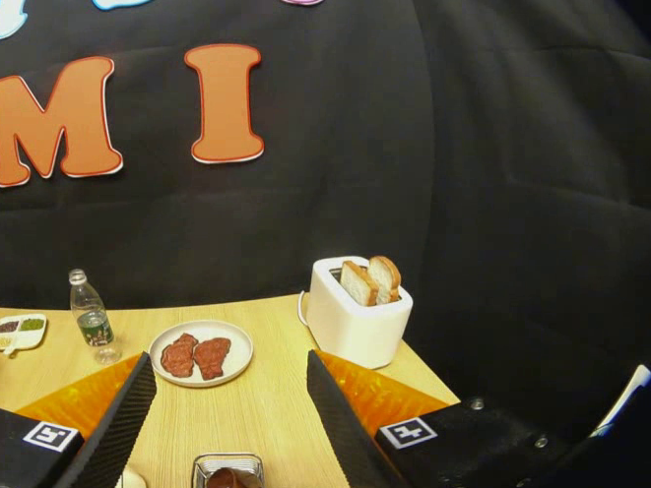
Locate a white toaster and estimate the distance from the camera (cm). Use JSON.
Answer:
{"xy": [348, 318], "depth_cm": 44.3}

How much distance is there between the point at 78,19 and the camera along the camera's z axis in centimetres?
34.4

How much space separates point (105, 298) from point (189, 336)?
0.297m

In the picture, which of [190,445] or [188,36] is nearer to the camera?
[190,445]

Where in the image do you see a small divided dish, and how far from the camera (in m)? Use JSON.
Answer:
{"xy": [16, 333], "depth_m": 0.426}

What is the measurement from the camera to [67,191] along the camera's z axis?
0.502 metres

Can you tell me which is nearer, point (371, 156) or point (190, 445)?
point (190, 445)

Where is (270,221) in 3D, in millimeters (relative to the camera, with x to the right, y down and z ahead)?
(-123, -56, 704)

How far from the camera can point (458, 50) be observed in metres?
0.618

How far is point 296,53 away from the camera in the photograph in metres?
0.582

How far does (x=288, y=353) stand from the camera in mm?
541

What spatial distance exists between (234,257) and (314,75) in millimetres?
509

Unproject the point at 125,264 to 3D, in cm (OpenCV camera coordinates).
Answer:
(-45.0, 6.2, 61.8)

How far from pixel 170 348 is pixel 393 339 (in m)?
0.384

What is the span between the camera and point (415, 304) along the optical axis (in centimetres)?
92.1

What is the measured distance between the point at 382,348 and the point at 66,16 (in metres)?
0.964

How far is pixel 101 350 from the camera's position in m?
0.429

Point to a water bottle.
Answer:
(91, 318)

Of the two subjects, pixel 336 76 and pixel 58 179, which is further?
pixel 336 76

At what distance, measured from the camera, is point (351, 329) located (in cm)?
44.4

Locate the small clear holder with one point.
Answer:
(226,473)
